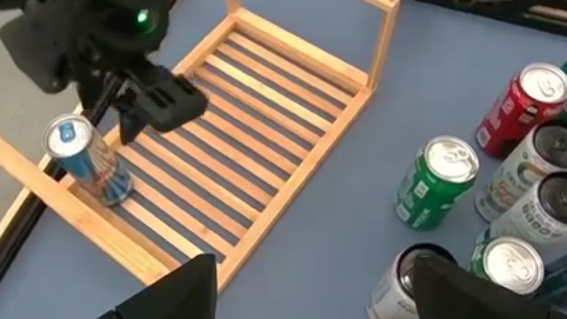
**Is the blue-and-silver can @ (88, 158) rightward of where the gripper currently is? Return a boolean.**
false

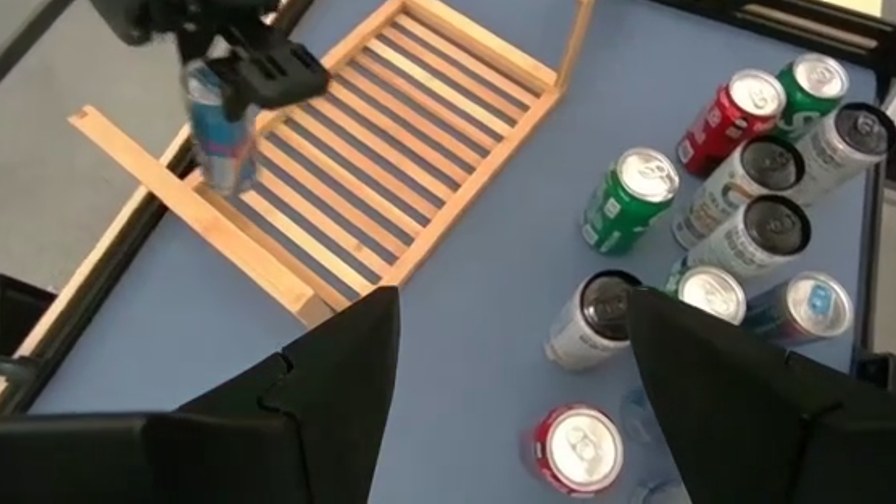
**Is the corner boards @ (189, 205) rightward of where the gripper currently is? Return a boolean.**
false

